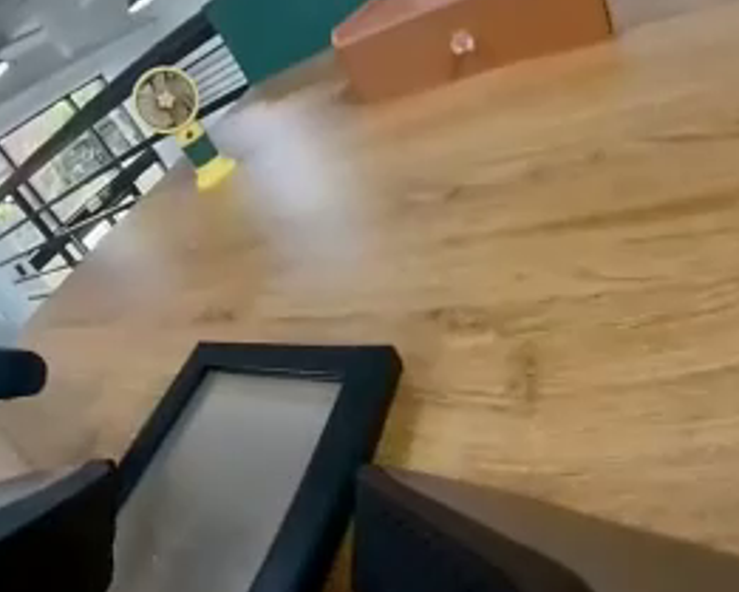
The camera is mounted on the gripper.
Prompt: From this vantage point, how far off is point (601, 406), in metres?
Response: It's about 0.13 m away.

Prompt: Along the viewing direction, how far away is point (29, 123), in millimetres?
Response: Point (29, 123) sits about 3947 mm away.

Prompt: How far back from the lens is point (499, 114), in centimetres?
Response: Depth: 29 cm.

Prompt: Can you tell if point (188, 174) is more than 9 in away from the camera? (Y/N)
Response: Y

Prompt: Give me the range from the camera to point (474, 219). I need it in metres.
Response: Roughly 0.22 m from the viewpoint.

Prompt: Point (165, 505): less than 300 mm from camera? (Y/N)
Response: Y

